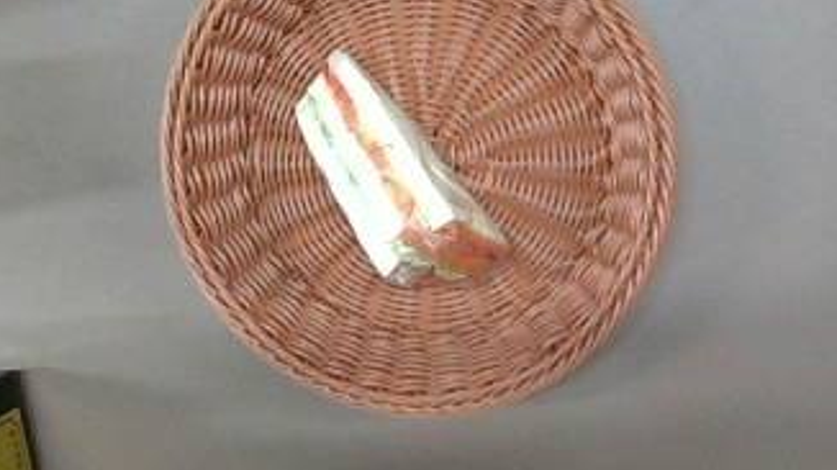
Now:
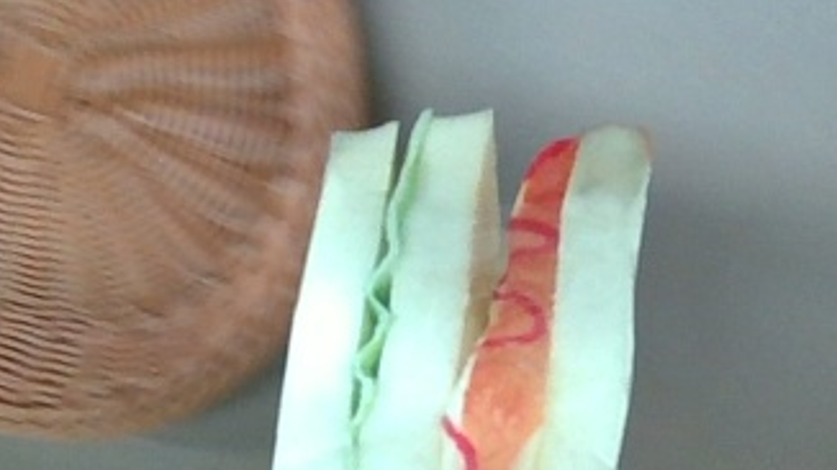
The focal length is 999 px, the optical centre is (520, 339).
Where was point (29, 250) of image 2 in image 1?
[433, 296]
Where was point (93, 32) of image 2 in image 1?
[455, 121]
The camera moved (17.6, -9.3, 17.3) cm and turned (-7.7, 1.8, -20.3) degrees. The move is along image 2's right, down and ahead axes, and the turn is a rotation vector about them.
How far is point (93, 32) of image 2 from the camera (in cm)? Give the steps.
In image 1: (455, 121)
Lens distortion: small
Corrected for the turn = (455, 121) rotated by (7.7, -1.8, 20.3) degrees = (528, -38)
Parallax in x = 528 − 93 = 435 px
Pixels from centre = 528 − 520 = 8 px
Depth = (focal length × move right − pixels from centre × move ahead) ÷ parallax = (999 × 17.6 − 8 × 17.3) ÷ 435 = (17582.4 − 138.4) ÷ 435 = 17444 ÷ 435 = 40.1 cm
